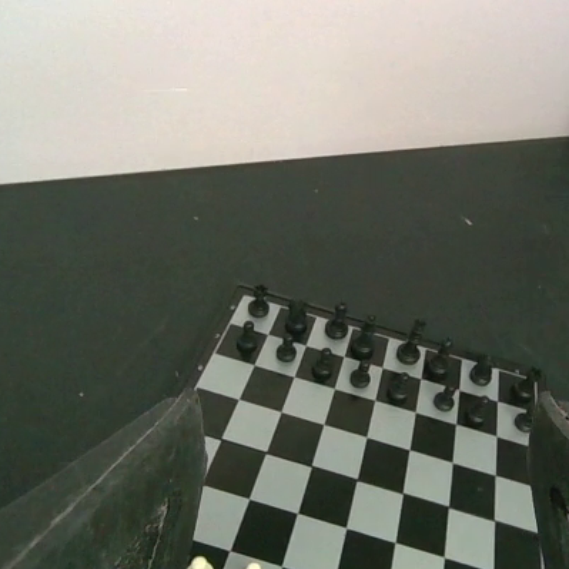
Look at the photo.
Q1. What side-to-side motion aligns the claw with the pawn at (x=285, y=351)? Measure in inches. Number only. Use signs: + is right.
A1. -2.6

Q2. Lateral offset direction of the board at (x=332, y=479) relative to the TCP: left or right?
A2. left

Q3. Would the hand remain short of the board at (x=332, y=479) following a 3 inches forward move along its axis? (Y/N)
A3. Y

Q4. How far is it, along the gripper's heading, from the fingertips to the pawn at (x=285, y=351)? Measure in inches. Number only.
A4. 10.8

